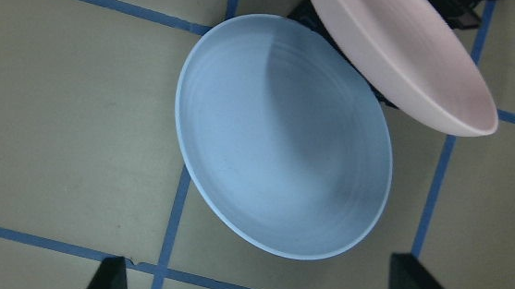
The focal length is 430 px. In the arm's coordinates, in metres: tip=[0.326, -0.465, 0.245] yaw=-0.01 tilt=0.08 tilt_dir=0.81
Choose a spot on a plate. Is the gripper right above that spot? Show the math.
Plate: pixel (284, 137)
Going straight down, the gripper lands at: (226, 168)
Offset right in the picture ≈ 0.054 m
Offset up in the picture ≈ 0.022 m
Picture right, in the arm's axes = (cos(yaw), sin(yaw)) = (cos(-0.01), sin(-0.01)) = (1.000, -0.010)
Picture up, in the arm's axes = (-sin(yaw), cos(yaw)) = (0.010, 1.000)
Move = offset right * picture right + offset up * picture up = 0.054 * (1.000, -0.010) + 0.022 * (0.010, 1.000) = (0.054, 0.021) m
Goal = tip + move = (0.326, -0.465) + (0.054, 0.021) = (0.380, -0.444) m
Length of the move = sqrt(0.054^2 + 0.021^2) = 0.058 m
Lined up (within 0.02 m)? 0.058 >= 0.02, so no
